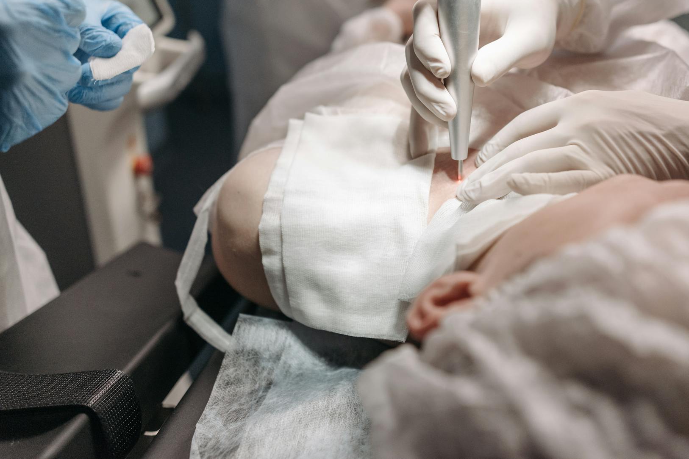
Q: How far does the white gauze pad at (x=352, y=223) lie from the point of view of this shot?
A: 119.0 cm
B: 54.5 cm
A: B
